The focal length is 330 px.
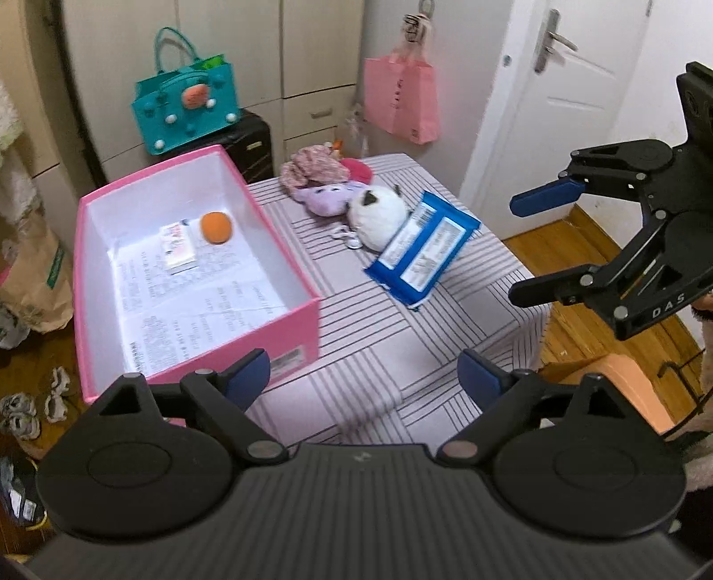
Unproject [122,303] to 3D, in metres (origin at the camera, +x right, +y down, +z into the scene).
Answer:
(-0.288, 0.034, 0.329)

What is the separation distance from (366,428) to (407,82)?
0.979 metres

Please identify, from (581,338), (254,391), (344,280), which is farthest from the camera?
(581,338)

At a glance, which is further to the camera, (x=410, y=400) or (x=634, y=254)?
(x=410, y=400)

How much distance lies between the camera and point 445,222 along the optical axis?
365mm

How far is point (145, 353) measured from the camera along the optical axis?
0.967 ft

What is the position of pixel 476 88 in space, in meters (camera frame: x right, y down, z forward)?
(0.325, -0.520, 0.779)

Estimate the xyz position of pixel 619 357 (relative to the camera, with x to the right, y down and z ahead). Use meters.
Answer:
(0.602, 0.190, 0.579)

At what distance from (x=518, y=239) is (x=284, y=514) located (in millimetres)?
1610

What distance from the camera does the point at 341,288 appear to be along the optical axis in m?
0.384

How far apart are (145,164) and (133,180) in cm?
75.4

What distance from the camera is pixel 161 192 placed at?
36.7cm

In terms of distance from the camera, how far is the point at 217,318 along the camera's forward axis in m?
0.337

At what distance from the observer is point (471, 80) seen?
2.560 feet

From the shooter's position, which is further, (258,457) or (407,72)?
(407,72)

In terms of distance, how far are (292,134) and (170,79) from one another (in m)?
0.619

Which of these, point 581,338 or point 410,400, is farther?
point 581,338

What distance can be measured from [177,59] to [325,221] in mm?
810

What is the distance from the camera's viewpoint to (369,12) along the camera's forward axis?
975 millimetres

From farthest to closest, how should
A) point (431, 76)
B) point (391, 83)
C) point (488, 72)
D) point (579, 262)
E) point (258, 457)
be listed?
1. point (579, 262)
2. point (391, 83)
3. point (431, 76)
4. point (488, 72)
5. point (258, 457)

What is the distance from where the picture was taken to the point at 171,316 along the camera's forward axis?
32.9 cm

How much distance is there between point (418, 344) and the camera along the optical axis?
1.135 ft

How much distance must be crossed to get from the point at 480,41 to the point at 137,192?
0.873m
